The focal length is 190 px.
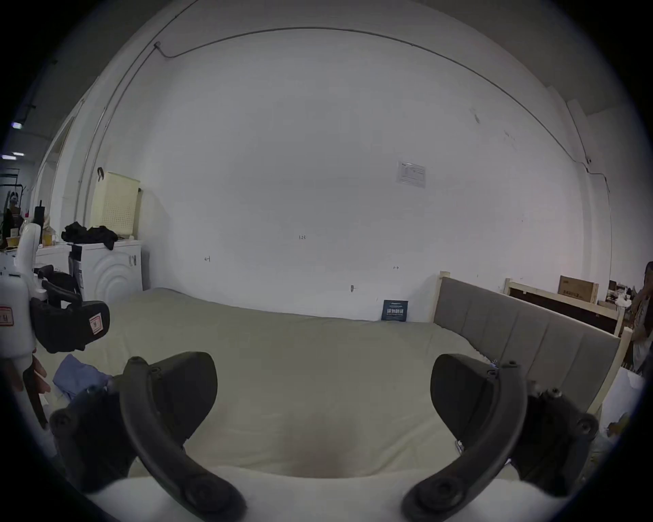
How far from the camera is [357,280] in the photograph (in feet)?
3.867

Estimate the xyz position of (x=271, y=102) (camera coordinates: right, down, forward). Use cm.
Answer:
(-39.7, -115.6, 105.8)

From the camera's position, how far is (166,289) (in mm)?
1080

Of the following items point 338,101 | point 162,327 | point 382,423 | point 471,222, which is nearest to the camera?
point 382,423

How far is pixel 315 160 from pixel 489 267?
5.089 feet

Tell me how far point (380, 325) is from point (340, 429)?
739 mm

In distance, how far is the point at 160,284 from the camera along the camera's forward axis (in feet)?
3.754

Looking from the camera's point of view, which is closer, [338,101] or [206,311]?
[206,311]

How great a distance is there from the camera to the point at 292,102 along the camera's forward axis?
1064 millimetres

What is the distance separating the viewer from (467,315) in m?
0.791

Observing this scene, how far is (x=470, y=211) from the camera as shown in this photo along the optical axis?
1.163m

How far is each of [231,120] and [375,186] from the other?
1163mm

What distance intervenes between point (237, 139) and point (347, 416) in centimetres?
158.2

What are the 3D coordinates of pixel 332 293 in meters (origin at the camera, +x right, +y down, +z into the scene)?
(0.039, 0.199, 1.178)

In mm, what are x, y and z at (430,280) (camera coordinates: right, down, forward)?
(710, 128, 1194)

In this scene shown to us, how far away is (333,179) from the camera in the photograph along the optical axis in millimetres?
1127

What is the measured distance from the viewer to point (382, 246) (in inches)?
45.97

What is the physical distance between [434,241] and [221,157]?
156.8cm

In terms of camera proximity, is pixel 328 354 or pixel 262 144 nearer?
pixel 328 354

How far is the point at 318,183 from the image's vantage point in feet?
3.696

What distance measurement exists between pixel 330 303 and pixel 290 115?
4.284 ft

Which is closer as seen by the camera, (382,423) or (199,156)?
(382,423)

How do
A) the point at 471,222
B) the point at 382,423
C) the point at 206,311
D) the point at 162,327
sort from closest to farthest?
1. the point at 382,423
2. the point at 162,327
3. the point at 206,311
4. the point at 471,222
